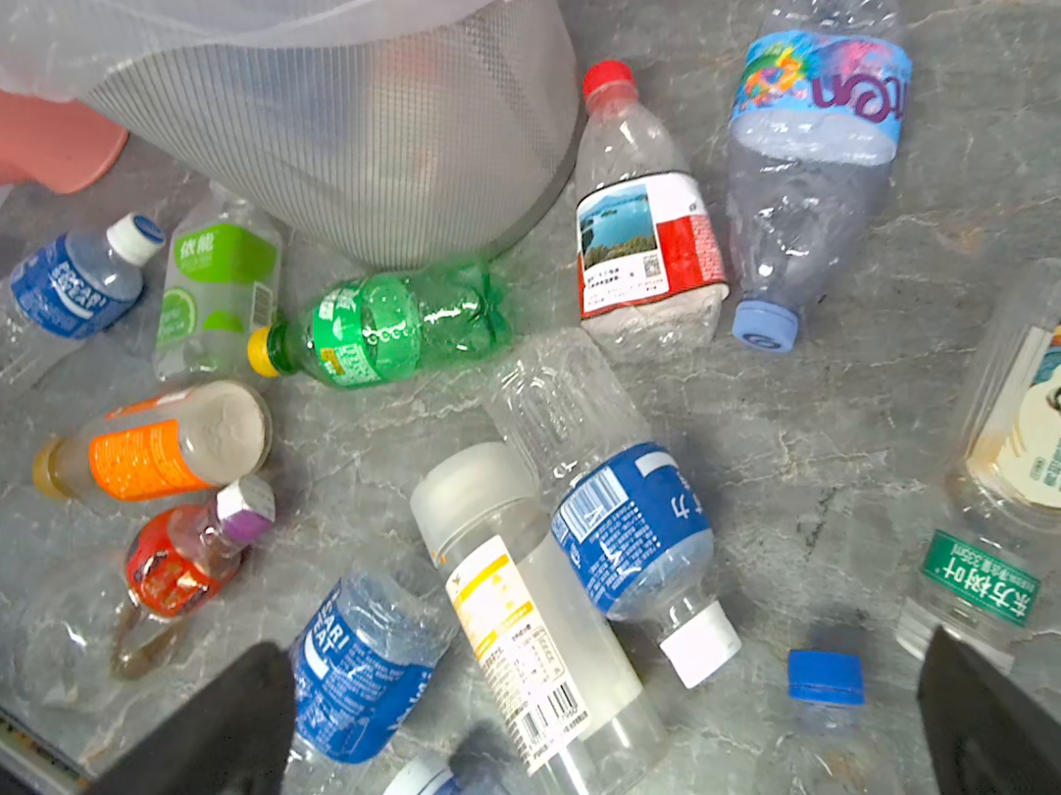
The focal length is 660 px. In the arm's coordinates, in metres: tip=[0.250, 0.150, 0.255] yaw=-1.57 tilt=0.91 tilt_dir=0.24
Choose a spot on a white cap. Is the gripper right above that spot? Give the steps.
White cap: pixel (704, 640)
Spot straight below the gripper: (754, 641)
Offset right in the image ≈ -0.017 m
Offset up in the image ≈ 0.001 m
Image right, in the arm's axes = (cos(yaw), sin(yaw)) = (cos(-1.57), sin(-1.57)) = (0.001, -1.000)
Image up, in the arm's axes = (-sin(yaw), cos(yaw)) = (1.000, 0.001)
Move = offset right × image right + offset up × image up = -0.017 × (0.001, -1.000) + 0.001 × (1.000, 0.001) = (0.001, 0.017) m
Goal = tip + move = (0.250, 0.150) + (0.001, 0.017) = (0.251, 0.167) m
Distance to move = √(0.001² + 0.017²) = 0.017 m
Lined up (within 0.02 m)? 0.017 < 0.02, so yes
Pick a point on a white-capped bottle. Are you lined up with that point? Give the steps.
White-capped bottle: pixel (567, 685)
Spot straight below the gripper: (754, 641)
Offset right in the image ≈ -0.073 m
Offset up in the image ≈ -0.016 m
Image right, in the arm's axes = (cos(yaw), sin(yaw)) = (cos(-1.57), sin(-1.57)) = (0.001, -1.000)
Image up, in the arm's axes = (-sin(yaw), cos(yaw)) = (1.000, 0.001)
Move = offset right × image right + offset up × image up = -0.073 × (0.001, -1.000) + (-0.016) × (1.000, 0.001) = (-0.016, 0.073) m
Goal = tip + move = (0.250, 0.150) + (-0.016, 0.073) = (0.234, 0.223) m
Distance to move = √((-0.016)² + 0.073²) = 0.075 m
Lined up (within 0.02 m)? 0.075 ≥ 0.02, so no
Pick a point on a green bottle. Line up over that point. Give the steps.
Green bottle: pixel (390, 326)
Spot straight below the gripper: (754, 641)
Offset right in the image ≈ -0.182 m
Offset up in the image ≈ 0.145 m
Image right, in the arm's axes = (cos(yaw), sin(yaw)) = (cos(-1.57), sin(-1.57)) = (0.001, -1.000)
Image up, in the arm's axes = (-sin(yaw), cos(yaw)) = (1.000, 0.001)
Move = offset right × image right + offset up × image up = -0.182 × (0.001, -1.000) + 0.145 × (1.000, 0.001) = (0.145, 0.182) m
Goal = tip + move = (0.250, 0.150) + (0.145, 0.182) = (0.395, 0.332) m
Distance to move = √(0.145² + 0.182²) = 0.233 m
Lined up already (within 0.02 m)? 0.233 ≥ 0.02, so no
